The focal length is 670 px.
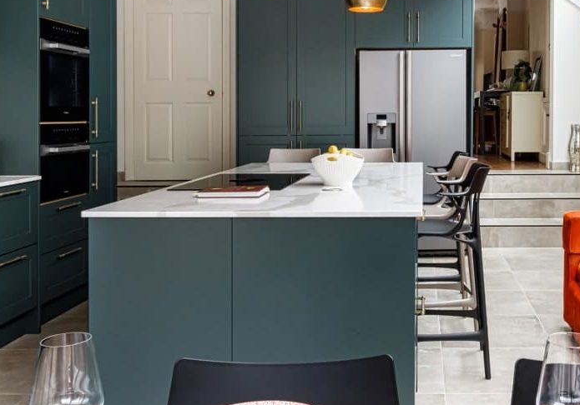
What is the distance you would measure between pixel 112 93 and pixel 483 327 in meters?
3.21

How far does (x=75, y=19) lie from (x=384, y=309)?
3.14 meters

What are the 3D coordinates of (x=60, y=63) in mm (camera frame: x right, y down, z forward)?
(-1515, -926, 4402)

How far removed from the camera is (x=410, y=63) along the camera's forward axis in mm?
6064

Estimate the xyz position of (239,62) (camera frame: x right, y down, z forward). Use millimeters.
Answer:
(-474, -1326, 6197)

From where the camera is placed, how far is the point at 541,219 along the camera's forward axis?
658 cm

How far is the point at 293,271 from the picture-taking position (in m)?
2.60

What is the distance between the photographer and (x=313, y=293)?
103 inches

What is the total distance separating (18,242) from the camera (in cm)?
409

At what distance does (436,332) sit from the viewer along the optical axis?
4.18 m

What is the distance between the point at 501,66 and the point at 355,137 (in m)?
4.48

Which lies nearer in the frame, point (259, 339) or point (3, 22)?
point (259, 339)

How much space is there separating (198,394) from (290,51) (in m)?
5.13

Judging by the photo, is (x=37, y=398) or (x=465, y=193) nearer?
(x=37, y=398)

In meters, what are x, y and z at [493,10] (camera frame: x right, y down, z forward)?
(3.29, -3.10, 10.44)

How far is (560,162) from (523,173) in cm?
93

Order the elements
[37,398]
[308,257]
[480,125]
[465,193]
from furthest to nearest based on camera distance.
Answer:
[480,125]
[465,193]
[308,257]
[37,398]

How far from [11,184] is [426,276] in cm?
306

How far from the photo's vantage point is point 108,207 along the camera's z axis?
2690mm

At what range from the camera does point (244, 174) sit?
418 cm

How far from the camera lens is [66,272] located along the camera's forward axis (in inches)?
183

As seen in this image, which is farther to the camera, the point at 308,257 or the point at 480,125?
the point at 480,125

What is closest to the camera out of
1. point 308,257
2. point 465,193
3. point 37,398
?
point 37,398
